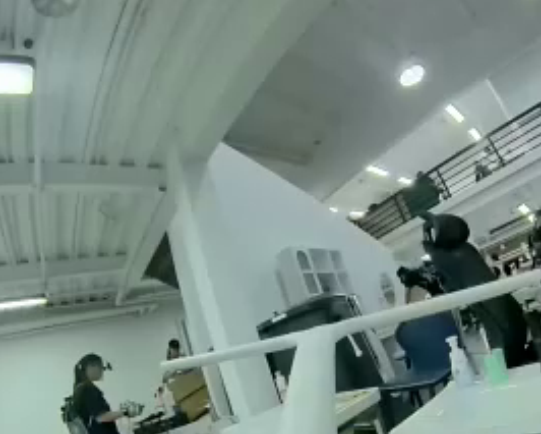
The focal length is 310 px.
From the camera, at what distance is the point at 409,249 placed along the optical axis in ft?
20.465

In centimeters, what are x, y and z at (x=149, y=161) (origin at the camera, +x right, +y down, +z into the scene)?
(-101.0, -48.3, 261.0)

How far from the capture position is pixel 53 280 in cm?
336.8

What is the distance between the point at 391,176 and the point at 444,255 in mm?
6328

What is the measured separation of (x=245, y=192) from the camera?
3867mm

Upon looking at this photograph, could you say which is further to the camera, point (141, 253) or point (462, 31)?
point (462, 31)

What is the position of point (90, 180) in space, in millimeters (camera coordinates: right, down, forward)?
(-1393, -333, 2324)

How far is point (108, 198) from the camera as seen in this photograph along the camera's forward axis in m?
2.835

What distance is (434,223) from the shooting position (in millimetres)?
1106

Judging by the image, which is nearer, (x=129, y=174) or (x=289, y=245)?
(x=129, y=174)

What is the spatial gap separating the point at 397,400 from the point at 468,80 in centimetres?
612.5

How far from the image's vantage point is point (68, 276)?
11.157 feet

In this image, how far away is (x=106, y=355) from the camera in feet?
13.137

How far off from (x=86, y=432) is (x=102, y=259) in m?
2.106

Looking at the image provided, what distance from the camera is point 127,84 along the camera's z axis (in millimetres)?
1918

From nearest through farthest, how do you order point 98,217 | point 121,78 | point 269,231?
point 121,78, point 98,217, point 269,231

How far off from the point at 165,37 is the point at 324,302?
1785 mm

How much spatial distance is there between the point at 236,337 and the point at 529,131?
6224 mm

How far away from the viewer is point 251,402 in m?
1.569

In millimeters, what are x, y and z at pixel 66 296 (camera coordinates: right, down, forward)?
(-3038, 1005, 4068)

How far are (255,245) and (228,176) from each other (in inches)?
38.25

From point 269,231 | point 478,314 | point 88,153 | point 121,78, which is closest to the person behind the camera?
point 478,314

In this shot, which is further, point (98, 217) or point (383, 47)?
point (383, 47)
